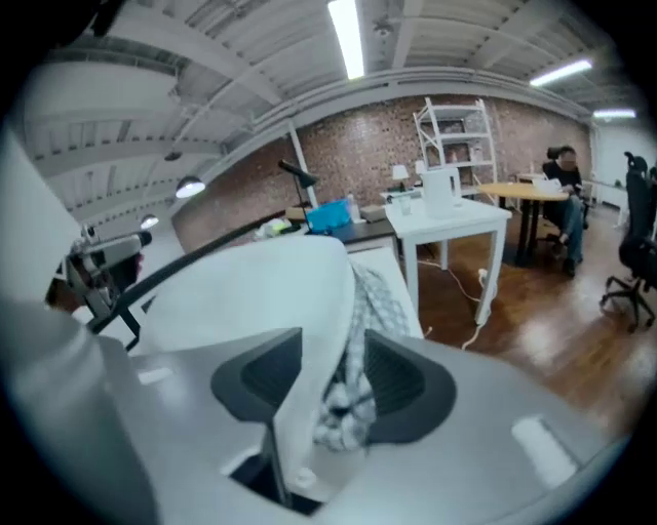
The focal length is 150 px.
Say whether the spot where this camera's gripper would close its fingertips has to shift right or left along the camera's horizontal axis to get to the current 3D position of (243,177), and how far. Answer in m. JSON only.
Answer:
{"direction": "left", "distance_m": 1.988}

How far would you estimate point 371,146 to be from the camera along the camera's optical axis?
2.317 m

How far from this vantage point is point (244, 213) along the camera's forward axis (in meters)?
3.496

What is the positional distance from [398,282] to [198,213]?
5.719m

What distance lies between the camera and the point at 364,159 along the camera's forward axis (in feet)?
7.998

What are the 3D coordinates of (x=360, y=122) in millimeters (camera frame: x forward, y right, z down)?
(2168, 530, -2317)

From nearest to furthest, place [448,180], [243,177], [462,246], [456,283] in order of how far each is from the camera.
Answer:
1. [448,180]
2. [456,283]
3. [462,246]
4. [243,177]

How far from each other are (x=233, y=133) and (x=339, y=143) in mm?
2409

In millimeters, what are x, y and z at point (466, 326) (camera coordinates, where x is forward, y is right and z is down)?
(840, 975, 506)

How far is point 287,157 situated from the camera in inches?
106.70

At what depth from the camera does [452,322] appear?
0.921 meters

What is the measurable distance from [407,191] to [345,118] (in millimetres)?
1745

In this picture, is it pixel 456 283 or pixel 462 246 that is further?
pixel 462 246

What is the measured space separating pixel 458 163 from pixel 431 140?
51.1cm

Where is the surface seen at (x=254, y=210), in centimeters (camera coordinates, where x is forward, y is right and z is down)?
(339.9, -181.0, -108.1)

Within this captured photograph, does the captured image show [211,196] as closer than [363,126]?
No

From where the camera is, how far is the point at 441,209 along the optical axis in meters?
0.657

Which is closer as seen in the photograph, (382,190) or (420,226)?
(420,226)

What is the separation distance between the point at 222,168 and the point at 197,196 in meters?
1.479

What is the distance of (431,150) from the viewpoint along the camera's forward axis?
2.067 metres

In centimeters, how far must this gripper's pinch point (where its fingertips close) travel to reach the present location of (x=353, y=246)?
71.2

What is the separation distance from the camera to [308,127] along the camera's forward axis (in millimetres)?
2381

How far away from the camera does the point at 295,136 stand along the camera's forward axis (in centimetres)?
237.9

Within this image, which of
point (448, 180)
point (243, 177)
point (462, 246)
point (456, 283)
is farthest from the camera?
point (243, 177)

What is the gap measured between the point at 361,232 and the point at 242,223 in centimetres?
376.7

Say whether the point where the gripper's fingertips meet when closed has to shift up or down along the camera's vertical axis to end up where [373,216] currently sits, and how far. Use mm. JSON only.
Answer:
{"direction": "up", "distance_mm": 301}

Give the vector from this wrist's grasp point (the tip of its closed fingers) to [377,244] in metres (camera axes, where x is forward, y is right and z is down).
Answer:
(0.665, 0.247, -0.112)
